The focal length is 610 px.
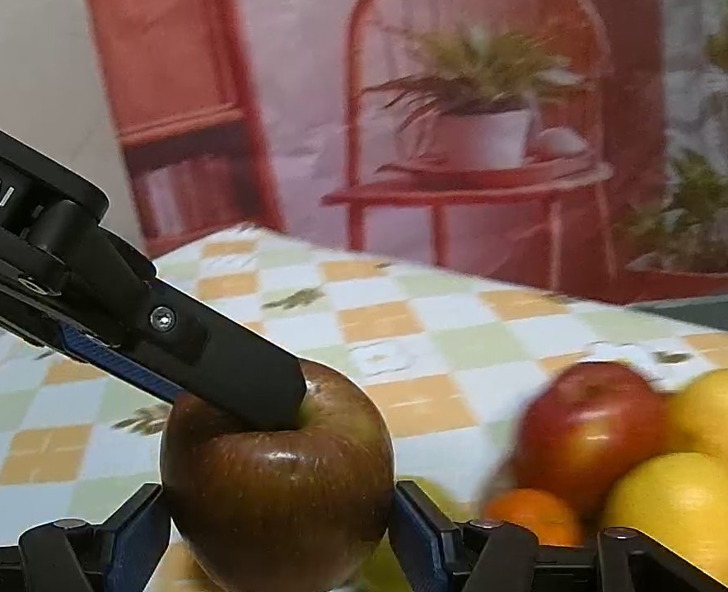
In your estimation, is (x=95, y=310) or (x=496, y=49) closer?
(x=95, y=310)

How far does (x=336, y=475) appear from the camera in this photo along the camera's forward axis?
0.117 metres

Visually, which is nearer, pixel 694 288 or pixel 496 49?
pixel 496 49

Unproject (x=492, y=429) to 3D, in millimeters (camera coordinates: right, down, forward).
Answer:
(67, 67, 309)

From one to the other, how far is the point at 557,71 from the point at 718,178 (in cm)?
36.2

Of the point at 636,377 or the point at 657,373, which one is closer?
the point at 636,377

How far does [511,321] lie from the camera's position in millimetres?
416

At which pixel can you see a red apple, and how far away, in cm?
(588, 425), 21.3 cm

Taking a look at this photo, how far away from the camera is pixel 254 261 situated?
57.6 cm

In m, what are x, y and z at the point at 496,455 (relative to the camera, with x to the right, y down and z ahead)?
(0.066, 0.076, 0.289)

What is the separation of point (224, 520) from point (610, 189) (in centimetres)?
94.3

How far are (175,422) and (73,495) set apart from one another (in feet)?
0.676

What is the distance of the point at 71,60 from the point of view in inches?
40.54

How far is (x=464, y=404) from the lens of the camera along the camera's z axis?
332 millimetres

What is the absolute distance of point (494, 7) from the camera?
796 mm

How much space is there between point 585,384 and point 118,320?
18.2 cm

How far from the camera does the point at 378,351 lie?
394 millimetres

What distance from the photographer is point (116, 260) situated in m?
0.103
